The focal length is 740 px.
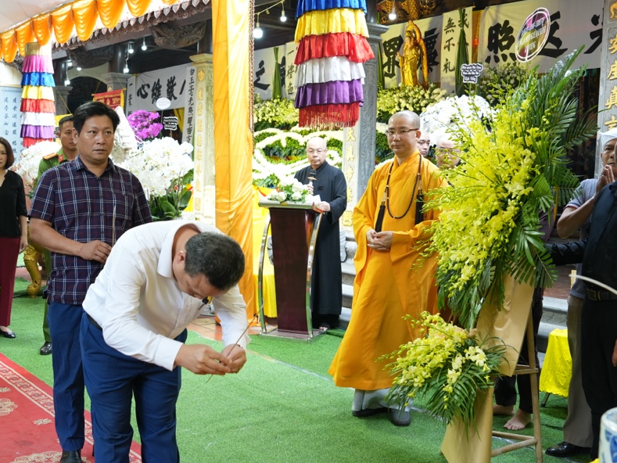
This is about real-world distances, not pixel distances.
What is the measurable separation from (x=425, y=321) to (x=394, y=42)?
7068 millimetres

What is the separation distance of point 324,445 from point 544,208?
4.55 ft

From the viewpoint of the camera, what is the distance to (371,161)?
23.9 feet

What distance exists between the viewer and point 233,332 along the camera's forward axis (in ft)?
6.99

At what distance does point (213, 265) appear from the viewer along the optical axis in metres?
1.77

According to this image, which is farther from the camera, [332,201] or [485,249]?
[332,201]

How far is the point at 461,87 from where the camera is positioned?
319 inches

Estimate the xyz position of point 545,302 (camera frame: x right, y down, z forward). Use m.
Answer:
(1.61, 0.49, 5.32)

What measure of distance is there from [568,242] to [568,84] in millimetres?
752

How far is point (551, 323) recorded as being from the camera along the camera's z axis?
522cm

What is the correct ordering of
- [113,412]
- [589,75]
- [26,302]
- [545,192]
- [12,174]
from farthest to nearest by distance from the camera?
[589,75] → [26,302] → [12,174] → [545,192] → [113,412]

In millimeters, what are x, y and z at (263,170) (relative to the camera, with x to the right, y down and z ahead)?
(-354, -470, 5708)

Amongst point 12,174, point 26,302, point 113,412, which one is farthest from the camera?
point 26,302

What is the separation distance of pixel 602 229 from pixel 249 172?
2885 millimetres

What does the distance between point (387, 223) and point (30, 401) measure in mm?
2039

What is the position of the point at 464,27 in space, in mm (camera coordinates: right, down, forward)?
(1753, -2311, 8731)

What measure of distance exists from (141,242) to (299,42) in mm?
3067

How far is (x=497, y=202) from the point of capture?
276 centimetres

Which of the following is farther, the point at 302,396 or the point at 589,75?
the point at 589,75

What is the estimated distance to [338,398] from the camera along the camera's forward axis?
13.0 ft

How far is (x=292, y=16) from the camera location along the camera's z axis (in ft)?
33.6

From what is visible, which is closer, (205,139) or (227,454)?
(227,454)

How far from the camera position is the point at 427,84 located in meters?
9.10
